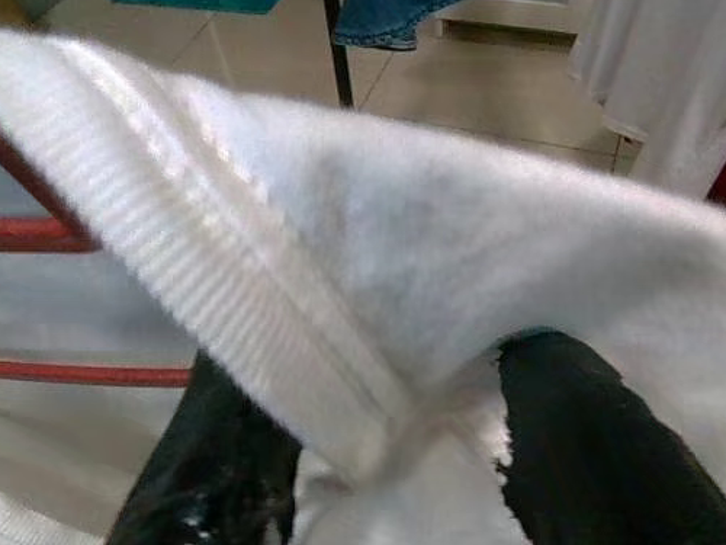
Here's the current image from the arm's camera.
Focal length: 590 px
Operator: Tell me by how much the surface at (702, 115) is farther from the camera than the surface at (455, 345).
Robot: 524 mm farther.
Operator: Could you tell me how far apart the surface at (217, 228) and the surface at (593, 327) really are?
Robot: It comes to 56 mm.
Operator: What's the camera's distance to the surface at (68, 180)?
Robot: It's about 60 mm away.
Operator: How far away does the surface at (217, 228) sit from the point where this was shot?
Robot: Approximately 61 mm.
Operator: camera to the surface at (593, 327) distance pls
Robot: 85 mm from the camera.
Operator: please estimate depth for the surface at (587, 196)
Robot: Maybe 74 mm.
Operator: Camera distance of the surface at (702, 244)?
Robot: The depth is 75 mm.
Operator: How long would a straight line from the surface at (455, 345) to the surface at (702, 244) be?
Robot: Roughly 34 mm.
